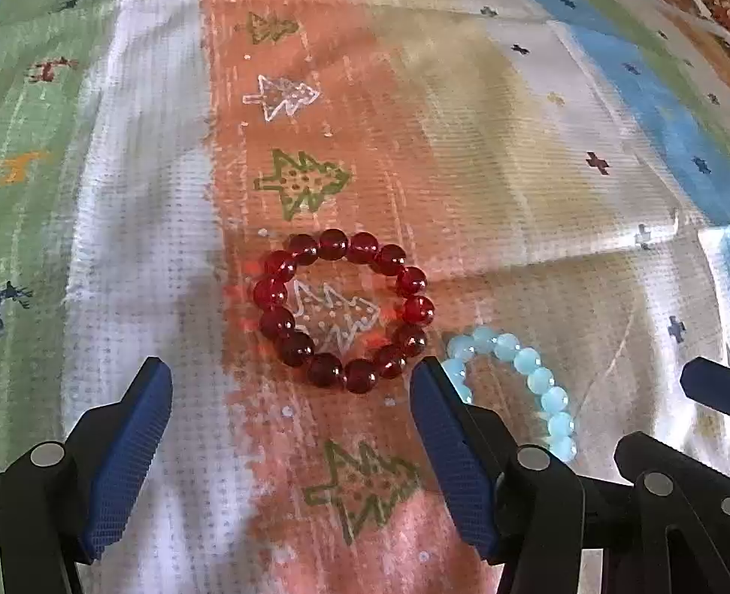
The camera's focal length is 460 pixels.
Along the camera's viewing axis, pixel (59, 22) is 8.9 inches out.
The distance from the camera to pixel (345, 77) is 9.8 inches.
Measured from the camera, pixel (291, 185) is 8.1 inches away.
